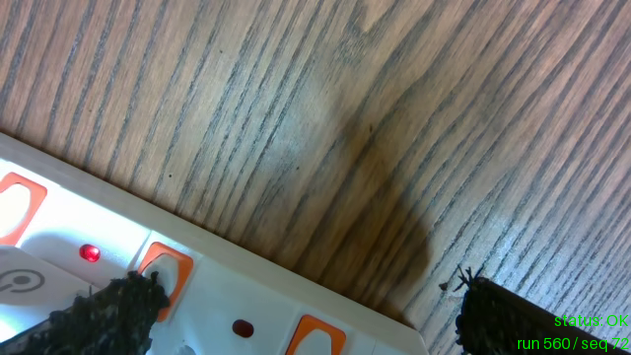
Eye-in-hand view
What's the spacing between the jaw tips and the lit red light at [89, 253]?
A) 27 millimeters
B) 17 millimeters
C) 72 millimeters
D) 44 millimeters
C) 72 millimeters
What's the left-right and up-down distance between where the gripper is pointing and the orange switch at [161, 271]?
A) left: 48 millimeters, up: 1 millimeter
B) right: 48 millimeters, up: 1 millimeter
A) left: 48 millimeters, up: 1 millimeter
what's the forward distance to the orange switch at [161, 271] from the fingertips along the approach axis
7 millimeters
